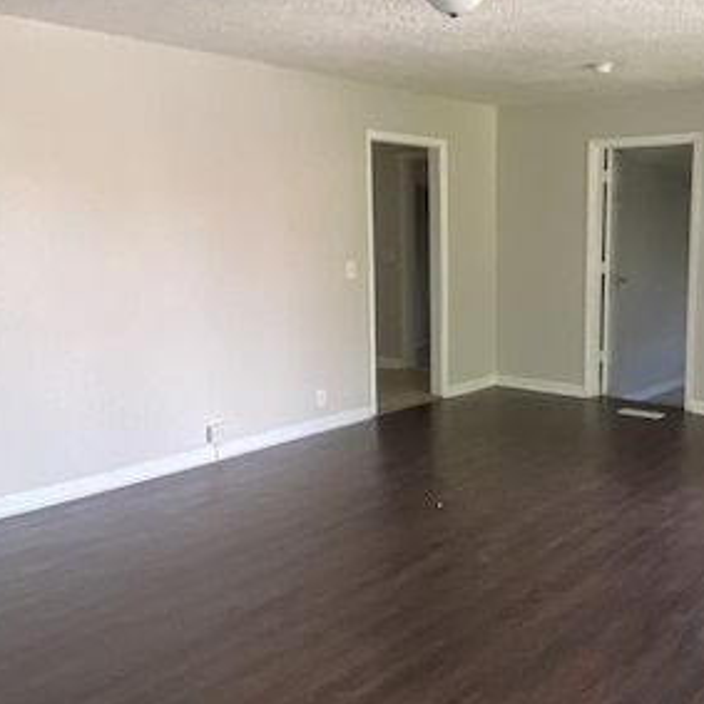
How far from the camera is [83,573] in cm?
454

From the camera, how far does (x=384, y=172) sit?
10304 millimetres

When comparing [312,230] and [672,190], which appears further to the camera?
[672,190]

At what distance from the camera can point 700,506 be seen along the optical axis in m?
5.10

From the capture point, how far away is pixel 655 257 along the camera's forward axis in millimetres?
8997

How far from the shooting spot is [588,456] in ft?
20.6

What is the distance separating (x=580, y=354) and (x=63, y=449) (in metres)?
4.32

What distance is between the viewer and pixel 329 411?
24.4ft

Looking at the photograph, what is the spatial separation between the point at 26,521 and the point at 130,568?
103 cm

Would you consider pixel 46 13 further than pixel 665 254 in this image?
No

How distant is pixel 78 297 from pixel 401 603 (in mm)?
2716

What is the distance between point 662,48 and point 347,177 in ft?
8.10

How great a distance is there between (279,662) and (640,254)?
622 centimetres

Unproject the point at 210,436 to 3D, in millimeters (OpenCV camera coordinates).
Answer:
(-871, 552, 6563)

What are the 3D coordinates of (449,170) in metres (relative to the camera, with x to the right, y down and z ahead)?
(0.79, -1.41, 8.24)

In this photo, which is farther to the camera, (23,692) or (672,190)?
(672,190)

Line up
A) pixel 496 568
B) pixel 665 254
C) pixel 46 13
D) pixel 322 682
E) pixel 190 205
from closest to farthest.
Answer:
pixel 322 682
pixel 496 568
pixel 46 13
pixel 190 205
pixel 665 254

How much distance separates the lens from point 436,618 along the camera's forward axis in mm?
3812

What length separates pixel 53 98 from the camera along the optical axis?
561 cm

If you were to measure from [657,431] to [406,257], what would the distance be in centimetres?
399

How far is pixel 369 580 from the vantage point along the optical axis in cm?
428

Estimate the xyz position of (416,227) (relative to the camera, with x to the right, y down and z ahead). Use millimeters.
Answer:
(675, -1206, 10361)

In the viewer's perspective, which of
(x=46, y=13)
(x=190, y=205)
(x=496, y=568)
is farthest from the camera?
(x=190, y=205)
